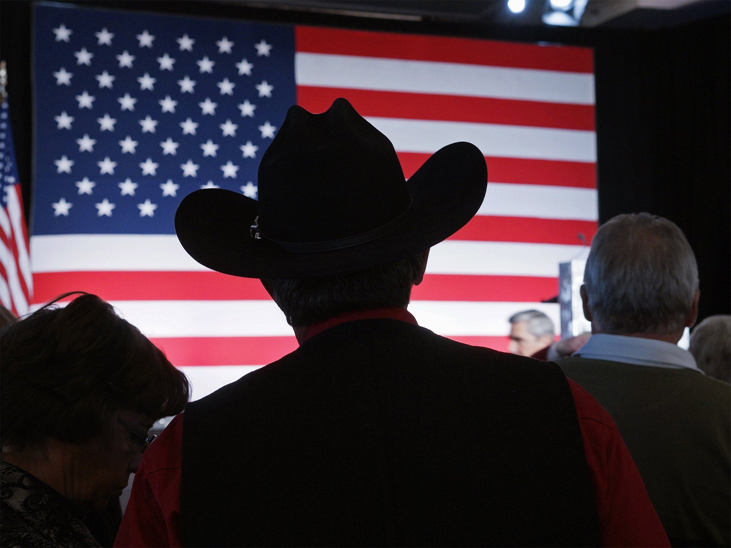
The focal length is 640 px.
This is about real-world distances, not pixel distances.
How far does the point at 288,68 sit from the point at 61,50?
1.18 meters

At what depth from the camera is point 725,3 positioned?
425 centimetres

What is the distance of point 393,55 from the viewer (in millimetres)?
3729

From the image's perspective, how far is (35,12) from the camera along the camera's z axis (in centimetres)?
327

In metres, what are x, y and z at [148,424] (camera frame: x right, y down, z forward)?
(-0.34, 0.24, 1.01)

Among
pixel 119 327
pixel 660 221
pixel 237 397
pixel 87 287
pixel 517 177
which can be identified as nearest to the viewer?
pixel 237 397

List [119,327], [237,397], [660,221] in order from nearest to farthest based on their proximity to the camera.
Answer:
1. [237,397]
2. [119,327]
3. [660,221]

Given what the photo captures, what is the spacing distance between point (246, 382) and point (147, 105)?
3.05 metres

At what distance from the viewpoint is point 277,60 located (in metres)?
3.61

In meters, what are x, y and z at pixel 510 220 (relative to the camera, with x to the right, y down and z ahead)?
(0.87, -0.32, 3.80)

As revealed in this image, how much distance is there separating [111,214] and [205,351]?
0.86m

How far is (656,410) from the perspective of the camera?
114 centimetres

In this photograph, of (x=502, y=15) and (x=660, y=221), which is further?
(x=502, y=15)

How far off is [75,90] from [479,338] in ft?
8.40

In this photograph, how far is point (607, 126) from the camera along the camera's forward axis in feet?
13.7

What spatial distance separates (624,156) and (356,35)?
6.37 ft

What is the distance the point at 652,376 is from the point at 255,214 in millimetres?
771

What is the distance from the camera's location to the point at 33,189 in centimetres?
322

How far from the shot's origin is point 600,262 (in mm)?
1250

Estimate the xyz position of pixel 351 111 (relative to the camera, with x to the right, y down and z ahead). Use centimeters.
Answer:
(-2, -23, 89)

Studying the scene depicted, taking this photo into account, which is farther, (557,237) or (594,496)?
(557,237)

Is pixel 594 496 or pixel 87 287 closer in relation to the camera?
pixel 594 496

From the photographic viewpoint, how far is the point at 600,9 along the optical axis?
4.17m
